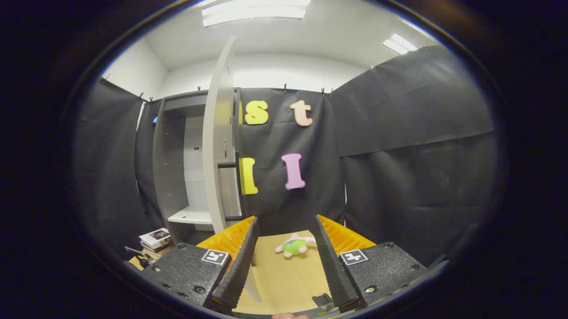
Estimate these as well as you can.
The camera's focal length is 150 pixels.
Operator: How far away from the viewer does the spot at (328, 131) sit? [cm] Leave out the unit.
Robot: 115.9
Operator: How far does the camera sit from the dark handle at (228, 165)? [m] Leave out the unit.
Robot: 0.202
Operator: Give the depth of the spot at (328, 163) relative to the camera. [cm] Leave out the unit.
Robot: 113.5
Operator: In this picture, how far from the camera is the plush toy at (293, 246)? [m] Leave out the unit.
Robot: 0.672
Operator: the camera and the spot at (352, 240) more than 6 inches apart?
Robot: Nope
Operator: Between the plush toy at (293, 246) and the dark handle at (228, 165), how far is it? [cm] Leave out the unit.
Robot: 72.1
